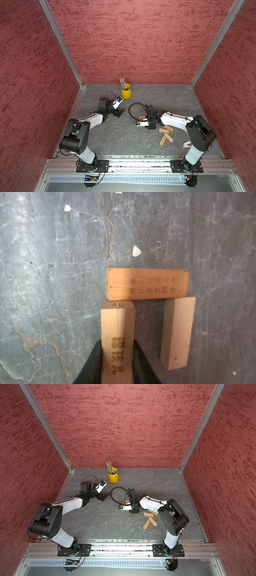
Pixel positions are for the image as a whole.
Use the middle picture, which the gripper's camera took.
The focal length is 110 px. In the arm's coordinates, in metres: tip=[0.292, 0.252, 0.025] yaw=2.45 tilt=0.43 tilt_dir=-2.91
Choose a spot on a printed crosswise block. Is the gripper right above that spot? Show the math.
Printed crosswise block: pixel (146, 283)
Going straight down, the gripper lands at: (116, 347)
Offset right in the picture: about 0.026 m
Offset up in the picture: about 0.053 m
Picture right, in the arm's axes = (cos(yaw), sin(yaw)) = (cos(2.45), sin(2.45)) = (-0.770, 0.638)
Picture up, in the arm's axes = (-sin(yaw), cos(yaw)) = (-0.638, -0.770)
Move = offset right * picture right + offset up * picture up = 0.026 * (-0.770, 0.638) + 0.053 * (-0.638, -0.770) = (-0.054, -0.024) m
New position = tip + move = (0.292, 0.252) + (-0.054, -0.024) = (0.238, 0.228) m
Length of the move = sqrt((-0.054)^2 + (-0.024)^2) = 0.059 m
Lined up (within 0.02 m)? 0.059 >= 0.02, so no
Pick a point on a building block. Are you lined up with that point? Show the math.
Building block: pixel (117, 323)
Going straight down, the gripper lands at: (116, 347)
Offset right in the picture: about -0.004 m
Offset up in the picture: about 0.028 m
Picture right, in the arm's axes = (cos(yaw), sin(yaw)) = (cos(2.45), sin(2.45)) = (-0.770, 0.638)
Picture up, in the arm's axes = (-sin(yaw), cos(yaw)) = (-0.638, -0.770)
Move = offset right * picture right + offset up * picture up = -0.004 * (-0.770, 0.638) + 0.028 * (-0.638, -0.770) = (-0.015, -0.024) m
New position = tip + move = (0.292, 0.252) + (-0.015, -0.024) = (0.277, 0.228) m
Length of the move = sqrt((-0.015)^2 + (-0.024)^2) = 0.028 m
Lined up (within 0.02 m)? 0.028 >= 0.02, so no
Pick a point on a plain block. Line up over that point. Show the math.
Plain block: pixel (176, 333)
Going straight down, the gripper lands at: (116, 347)
Offset right in the picture: about 0.064 m
Offset up in the picture: about 0.005 m
Picture right, in the arm's axes = (cos(yaw), sin(yaw)) = (cos(2.45), sin(2.45)) = (-0.770, 0.638)
Picture up, in the arm's axes = (-sin(yaw), cos(yaw)) = (-0.638, -0.770)
Move = offset right * picture right + offset up * picture up = 0.064 * (-0.770, 0.638) + 0.005 * (-0.638, -0.770) = (-0.052, 0.037) m
New position = tip + move = (0.292, 0.252) + (-0.052, 0.037) = (0.240, 0.289) m
Length of the move = sqrt((-0.052)^2 + 0.037^2) = 0.064 m
Lined up to begin with (within 0.02 m)? 0.064 >= 0.02, so no
